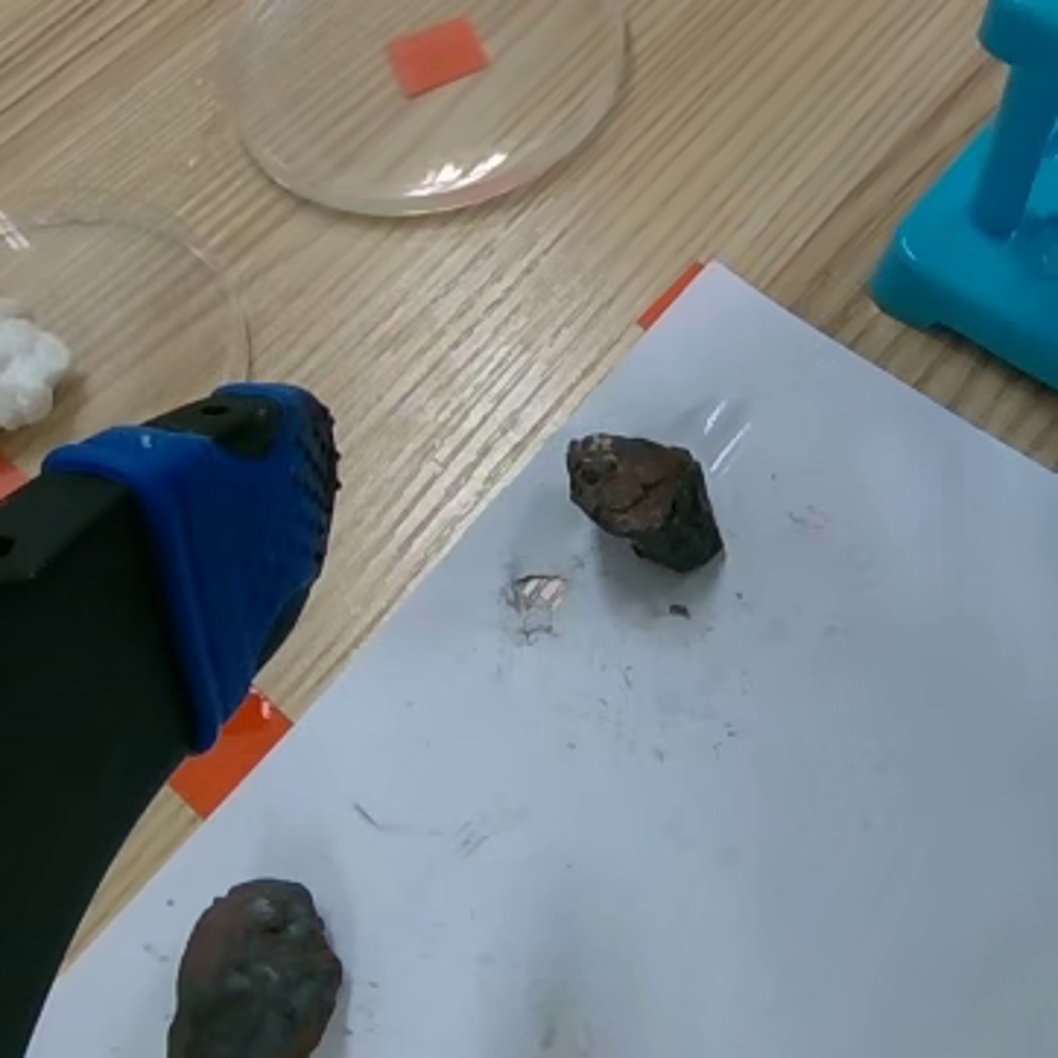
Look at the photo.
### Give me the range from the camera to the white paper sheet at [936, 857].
172 mm

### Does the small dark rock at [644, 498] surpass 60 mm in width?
no

